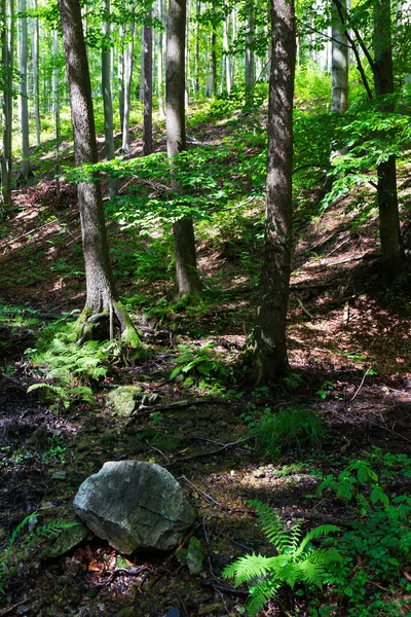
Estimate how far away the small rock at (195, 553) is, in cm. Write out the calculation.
Endpoints: (194, 536), (194, 574)
Actual span ~ 28.1 cm
Span in pixels = 574 - 536 = 38 px
Focal length ~ 420 px
Distance from the camera = focal length * actual span / span in pixels = 420 * 28.1 / 38 = 310.6 cm
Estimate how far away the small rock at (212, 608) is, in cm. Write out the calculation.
Endpoints: (198, 611), (224, 608)
Actual span ~ 17.3 cm
Span in pixels = sqrt((224 - 198)**2 + (611 - 608)**2) = 26 px
Distance from the camera = focal length * actual span / span in pixels = 420 * 17.3 / 26 = 279.5 cm
